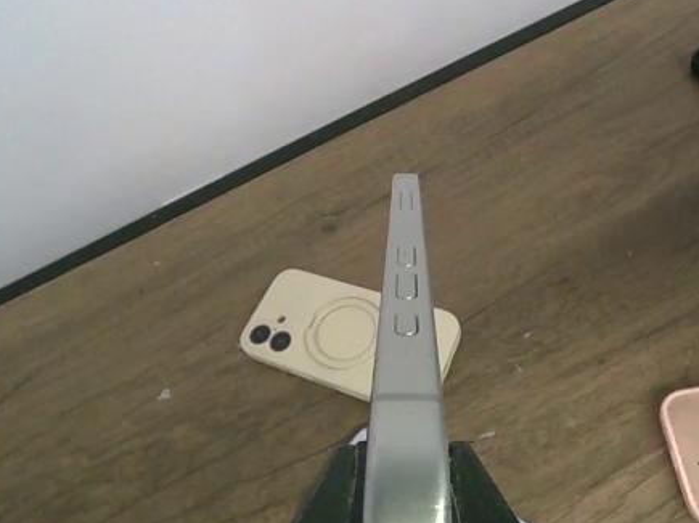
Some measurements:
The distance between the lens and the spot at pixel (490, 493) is 7.5 cm.
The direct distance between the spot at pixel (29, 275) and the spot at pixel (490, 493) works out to 61.2 cm.
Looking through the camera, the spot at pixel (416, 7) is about 55.5 cm away.
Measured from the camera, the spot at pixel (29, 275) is 60.2 cm away.
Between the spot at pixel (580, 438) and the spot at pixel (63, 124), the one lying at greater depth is the spot at pixel (63, 124).
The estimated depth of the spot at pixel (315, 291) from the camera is 47.5 cm.
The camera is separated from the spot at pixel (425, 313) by 10.3 cm.
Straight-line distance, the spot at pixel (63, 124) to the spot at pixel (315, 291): 24.2 cm.
